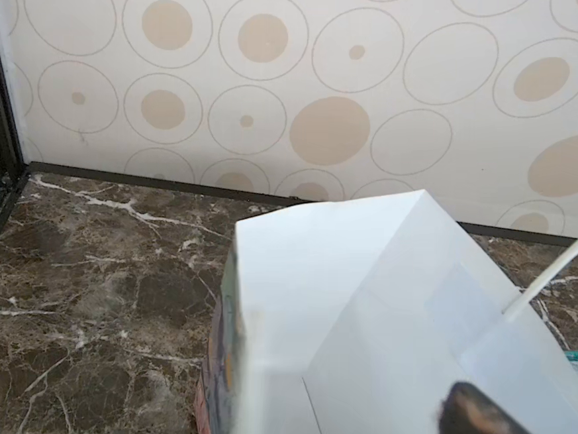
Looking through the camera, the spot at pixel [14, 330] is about 0.430 m away.
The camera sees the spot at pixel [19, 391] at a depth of 0.400 m.
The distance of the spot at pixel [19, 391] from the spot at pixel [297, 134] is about 0.417 m.
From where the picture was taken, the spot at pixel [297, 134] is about 0.599 m away.
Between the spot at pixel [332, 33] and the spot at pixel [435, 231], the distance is 0.309 m.
